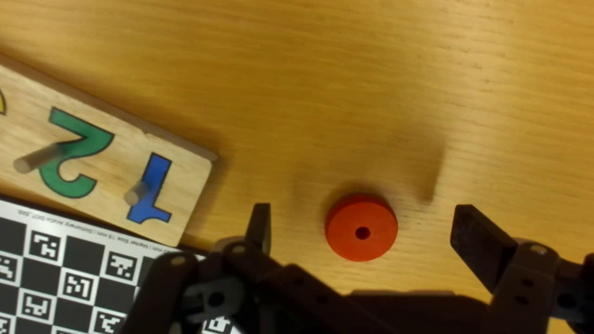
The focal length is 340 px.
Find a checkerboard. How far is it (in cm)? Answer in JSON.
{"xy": [75, 265], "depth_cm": 18.4}
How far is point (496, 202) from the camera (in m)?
0.177
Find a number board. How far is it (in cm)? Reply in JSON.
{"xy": [120, 153], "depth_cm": 15.8}
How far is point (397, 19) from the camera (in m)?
0.146
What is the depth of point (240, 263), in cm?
10.8
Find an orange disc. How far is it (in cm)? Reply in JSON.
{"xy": [362, 223], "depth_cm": 17.3}
